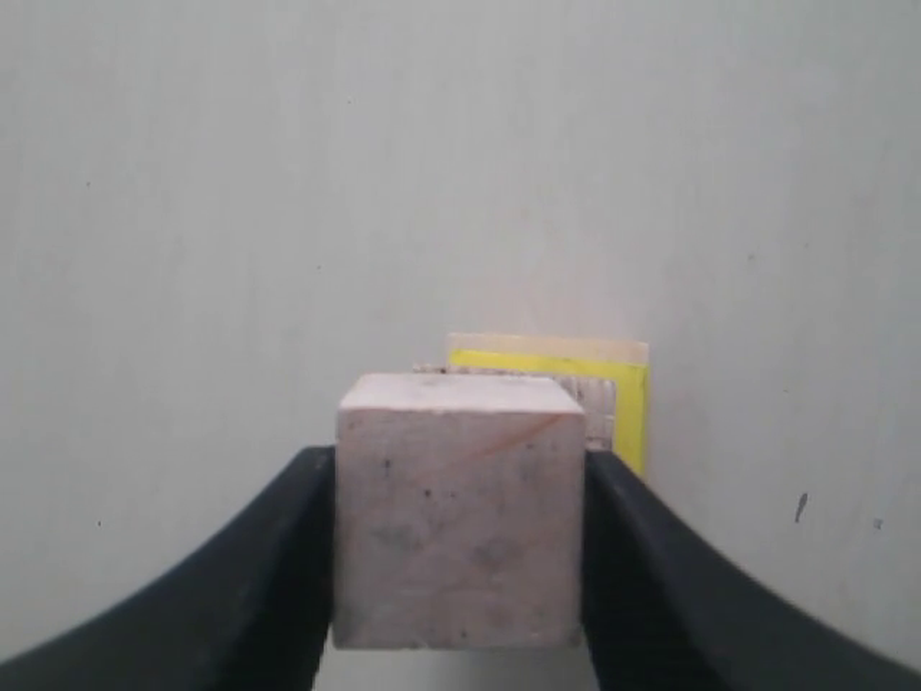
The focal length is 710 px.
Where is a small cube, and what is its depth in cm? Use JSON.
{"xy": [462, 467], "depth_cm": 11.0}
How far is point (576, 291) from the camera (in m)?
0.354
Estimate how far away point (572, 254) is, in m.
0.357
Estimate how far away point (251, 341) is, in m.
0.386
